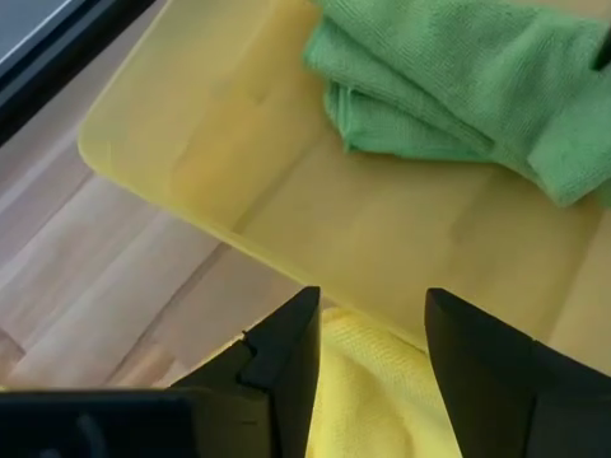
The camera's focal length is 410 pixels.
Q1. As pictured, are the gripper fingers to the right or the left of the green cloth at pixel 465,83?
A1. left

Q2. With the towel at pixel 379,419 as the fixed target, is the green cloth at pixel 465,83 moved down or up in the image?
A2. down

Q3. If the gripper moves 12 cm forward, will its fingertips undershoot the towel at pixel 379,419?
A3. No.

